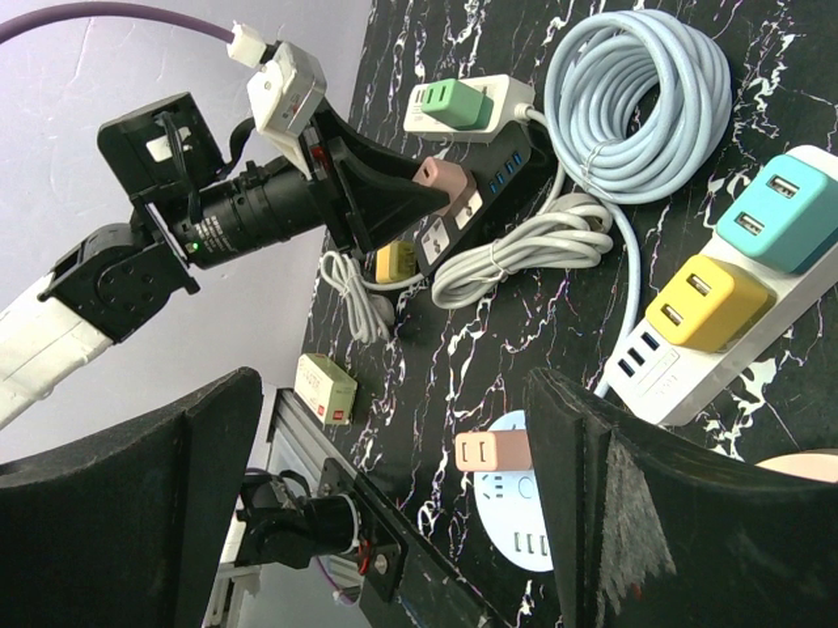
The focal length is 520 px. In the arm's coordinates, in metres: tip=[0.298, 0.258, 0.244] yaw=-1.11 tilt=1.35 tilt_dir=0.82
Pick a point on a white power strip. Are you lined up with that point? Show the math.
White power strip: pixel (676, 380)
Going straight down, the gripper lands at: (752, 411)
Gap right in the image ~ -0.022 m
Gap up in the image ~ 0.017 m
Image right, in the arm's axes = (cos(yaw), sin(yaw)) = (cos(-1.11), sin(-1.11)) = (0.445, -0.896)
Image up, in the arm's axes = (-sin(yaw), cos(yaw)) = (0.896, 0.445)
Move = gap right * image right + gap up * image up = -0.022 * (0.445, -0.896) + 0.017 * (0.896, 0.445) = (0.005, 0.027) m
Goal = tip + move = (0.298, 0.258) + (0.005, 0.027) = (0.303, 0.285) m
Distance to move = sqrt(0.005**2 + 0.027**2) = 0.027 m
Lined up (within 0.02 m)? 0.027 >= 0.02, so no
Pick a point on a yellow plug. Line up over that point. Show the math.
Yellow plug: pixel (711, 301)
Going straight down, the gripper lands at: (752, 411)
Gap right in the image ~ 0.024 m (measured in the arm's xy plane; from this camera angle, the point appears left of the landing spot)
Gap up in the image ~ 0.043 m
Image right, in the arm's axes = (cos(yaw), sin(yaw)) = (cos(-1.11), sin(-1.11)) = (0.445, -0.896)
Image up, in the arm's axes = (-sin(yaw), cos(yaw)) = (0.896, 0.445)
Move = gap right * image right + gap up * image up = 0.024 * (0.445, -0.896) + 0.043 * (0.896, 0.445) = (0.049, -0.002) m
Goal = tip + move = (0.298, 0.258) + (0.049, -0.002) = (0.347, 0.256) m
Distance to move = sqrt(0.049**2 + (-0.002)**2) = 0.049 m
Lined up before the move (within 0.02 m)? 0.049 >= 0.02, so no
